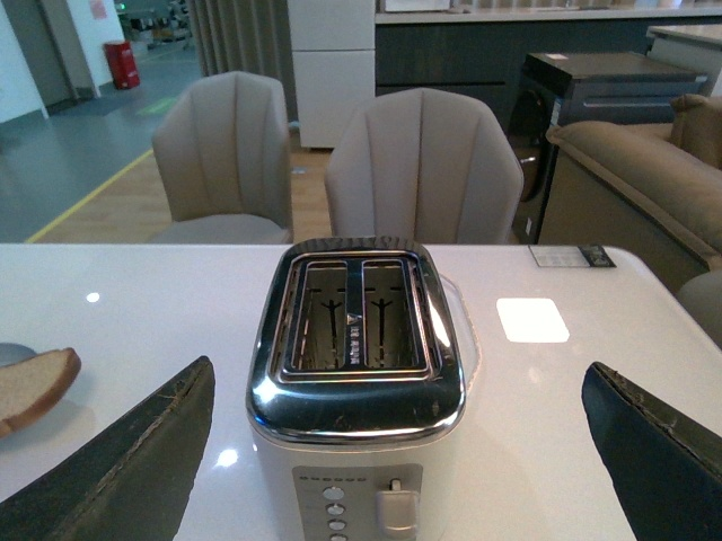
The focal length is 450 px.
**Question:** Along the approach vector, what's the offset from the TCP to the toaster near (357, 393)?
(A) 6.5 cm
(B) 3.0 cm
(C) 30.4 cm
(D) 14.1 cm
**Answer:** D

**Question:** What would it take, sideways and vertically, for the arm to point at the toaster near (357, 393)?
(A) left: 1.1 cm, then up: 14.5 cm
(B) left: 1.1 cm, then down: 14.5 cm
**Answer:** B

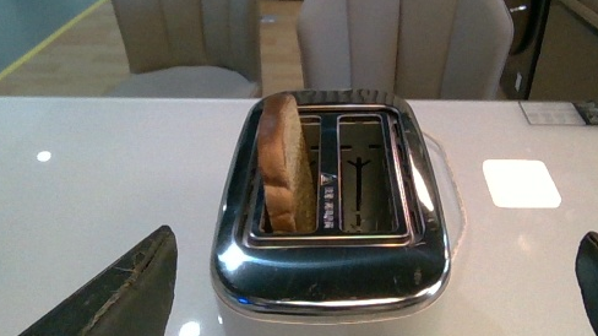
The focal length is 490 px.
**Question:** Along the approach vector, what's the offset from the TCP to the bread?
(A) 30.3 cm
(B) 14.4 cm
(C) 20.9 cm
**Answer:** C

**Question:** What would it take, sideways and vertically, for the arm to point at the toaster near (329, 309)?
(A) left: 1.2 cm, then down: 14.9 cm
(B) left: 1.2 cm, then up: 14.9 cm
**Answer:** A

